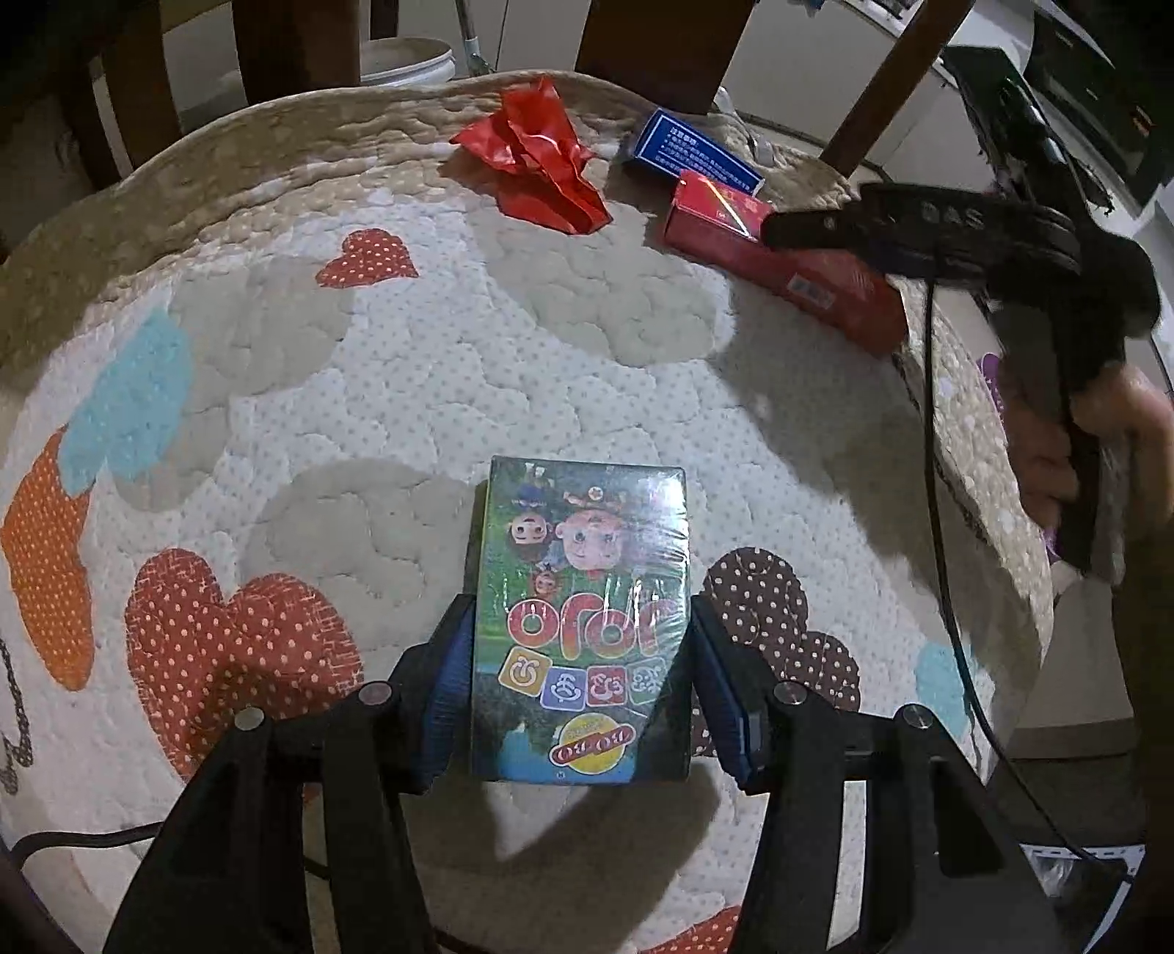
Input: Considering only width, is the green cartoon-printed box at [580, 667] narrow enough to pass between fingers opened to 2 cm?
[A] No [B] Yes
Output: A
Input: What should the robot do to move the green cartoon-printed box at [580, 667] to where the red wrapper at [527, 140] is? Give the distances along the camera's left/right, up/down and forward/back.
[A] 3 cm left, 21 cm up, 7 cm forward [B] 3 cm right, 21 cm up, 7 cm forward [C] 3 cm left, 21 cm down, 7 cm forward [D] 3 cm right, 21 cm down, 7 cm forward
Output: A
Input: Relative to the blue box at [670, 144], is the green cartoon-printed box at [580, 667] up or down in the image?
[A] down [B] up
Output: A
